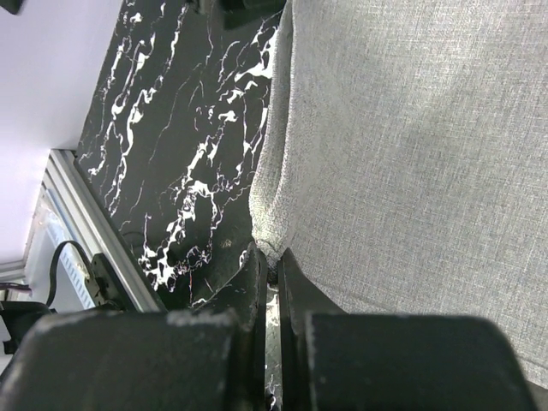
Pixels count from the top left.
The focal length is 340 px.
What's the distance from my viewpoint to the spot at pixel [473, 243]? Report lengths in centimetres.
18.4
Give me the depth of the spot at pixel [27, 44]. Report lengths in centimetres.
41.6
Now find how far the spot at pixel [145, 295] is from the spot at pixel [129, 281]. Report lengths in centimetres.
3.4
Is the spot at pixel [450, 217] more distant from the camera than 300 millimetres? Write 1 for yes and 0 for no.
0
